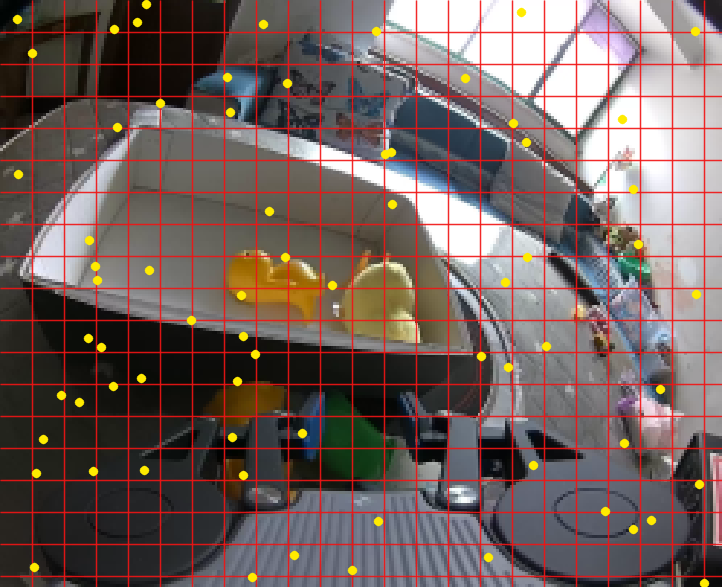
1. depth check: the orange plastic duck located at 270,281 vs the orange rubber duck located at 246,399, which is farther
orange plastic duck
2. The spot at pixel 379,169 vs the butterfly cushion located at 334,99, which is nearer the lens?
spot at pixel 379,169
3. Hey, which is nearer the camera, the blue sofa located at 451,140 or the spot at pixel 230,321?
spot at pixel 230,321
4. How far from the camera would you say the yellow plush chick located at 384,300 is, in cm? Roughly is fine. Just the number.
23
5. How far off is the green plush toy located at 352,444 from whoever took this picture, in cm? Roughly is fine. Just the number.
19
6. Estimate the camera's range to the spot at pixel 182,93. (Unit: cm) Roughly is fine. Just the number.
150
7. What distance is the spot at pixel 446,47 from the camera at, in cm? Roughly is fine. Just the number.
182
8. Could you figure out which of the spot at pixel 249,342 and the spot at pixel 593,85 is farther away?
spot at pixel 593,85
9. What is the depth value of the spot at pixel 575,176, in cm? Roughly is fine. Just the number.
210
